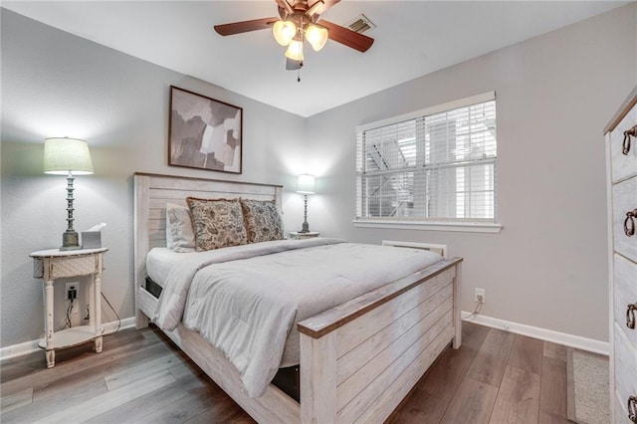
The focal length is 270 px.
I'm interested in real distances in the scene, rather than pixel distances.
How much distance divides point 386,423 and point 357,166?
2809mm

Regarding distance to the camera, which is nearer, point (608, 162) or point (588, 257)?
point (608, 162)

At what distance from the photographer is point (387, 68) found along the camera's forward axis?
2787 mm

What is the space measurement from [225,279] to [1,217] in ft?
6.27

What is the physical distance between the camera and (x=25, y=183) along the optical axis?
80.0 inches

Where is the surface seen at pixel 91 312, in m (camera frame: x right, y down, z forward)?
(-1.86, 0.82, 2.21)

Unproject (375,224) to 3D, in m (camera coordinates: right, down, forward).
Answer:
(0.71, 0.15, 3.32)

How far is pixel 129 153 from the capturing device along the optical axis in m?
2.53

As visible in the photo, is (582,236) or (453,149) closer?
(582,236)

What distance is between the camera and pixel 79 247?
2074mm

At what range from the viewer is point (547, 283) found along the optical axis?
223cm

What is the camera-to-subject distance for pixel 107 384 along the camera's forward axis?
5.40 ft

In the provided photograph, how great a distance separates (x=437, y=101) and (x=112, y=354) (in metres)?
3.66

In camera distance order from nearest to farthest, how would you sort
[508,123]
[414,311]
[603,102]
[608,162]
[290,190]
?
[608,162] < [414,311] < [603,102] < [508,123] < [290,190]

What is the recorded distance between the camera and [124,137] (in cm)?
251

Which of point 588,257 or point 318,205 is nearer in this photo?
point 588,257

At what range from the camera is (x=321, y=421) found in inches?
35.6

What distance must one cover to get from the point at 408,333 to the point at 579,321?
5.51ft

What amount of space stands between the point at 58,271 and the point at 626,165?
304 cm

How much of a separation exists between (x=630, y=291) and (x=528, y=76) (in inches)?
86.8

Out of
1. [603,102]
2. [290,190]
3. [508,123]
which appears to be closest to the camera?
[603,102]

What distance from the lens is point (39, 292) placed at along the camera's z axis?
6.83ft

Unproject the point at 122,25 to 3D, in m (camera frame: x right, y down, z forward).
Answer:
(-1.56, -1.49, 2.15)
